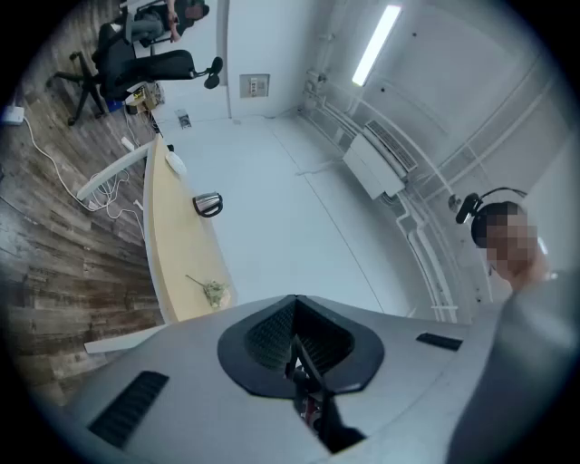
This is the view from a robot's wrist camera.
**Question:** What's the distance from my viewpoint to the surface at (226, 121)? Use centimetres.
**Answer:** 210.1 centimetres or so.

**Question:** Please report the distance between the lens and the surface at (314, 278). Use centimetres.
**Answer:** The surface at (314, 278) sits about 137.4 centimetres away.

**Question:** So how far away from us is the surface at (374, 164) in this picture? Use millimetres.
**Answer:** Depth: 1510 millimetres.

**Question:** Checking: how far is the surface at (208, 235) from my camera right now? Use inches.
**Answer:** That's 40.9 inches.

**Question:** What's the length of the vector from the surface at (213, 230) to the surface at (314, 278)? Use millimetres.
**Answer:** About 1144 millimetres.

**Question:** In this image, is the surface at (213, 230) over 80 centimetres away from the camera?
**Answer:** Yes

